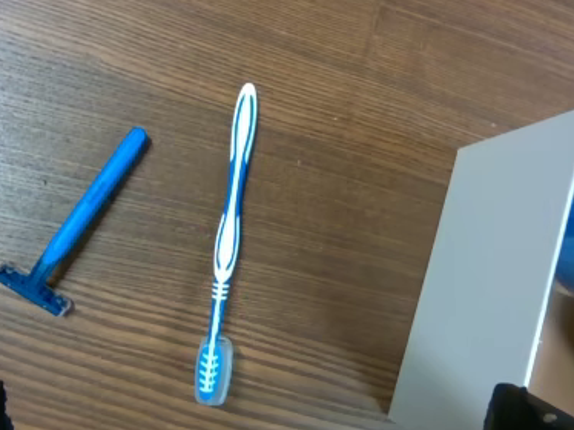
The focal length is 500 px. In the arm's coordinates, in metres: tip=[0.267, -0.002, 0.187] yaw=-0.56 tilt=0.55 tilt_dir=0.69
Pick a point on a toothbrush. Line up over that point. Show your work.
Toothbrush: at (215, 353)
Going straight down, the gripper lands at: (182, 309)
Error right in the image: about 0.017 m
Error up in the image: about -0.023 m
Image right, in the arm's axes = (cos(yaw), sin(yaw)) = (cos(-0.56), sin(-0.56)) = (0.847, -0.531)
Image up, in the arm's axes = (-sin(yaw), cos(yaw)) = (0.531, 0.847)
Move = error right * image right + error up * image up = 0.017 * (0.847, -0.531) + (-0.023) * (0.531, 0.847) = (0.002, -0.029) m
Goal = tip + move = (0.267, -0.002) + (0.002, -0.029) = (0.269, -0.031) m
Length of the move = sqrt(0.002^2 + (-0.029)^2) = 0.029 m
Lined up already (within 0.02 m)? 0.029 >= 0.02, so no
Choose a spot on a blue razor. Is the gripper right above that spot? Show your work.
Blue razor: at (28, 284)
Going straight down, the gripper lands at: (182, 309)
Error right in the image: about -0.083 m
Error up in the image: about 0.015 m
Image right, in the arm's axes = (cos(yaw), sin(yaw)) = (cos(-0.56), sin(-0.56)) = (0.847, -0.531)
Image up, in the arm's axes = (-sin(yaw), cos(yaw)) = (0.531, 0.847)
Move = error right * image right + error up * image up = -0.083 * (0.847, -0.531) + 0.015 * (0.531, 0.847) = (-0.062, 0.057) m
Goal = tip + move = (0.267, -0.002) + (-0.062, 0.057) = (0.205, 0.055) m
Length of the move = sqrt((-0.062)^2 + 0.057^2) = 0.084 m
Lined up (within 0.02 m)? 0.084 >= 0.02, so no
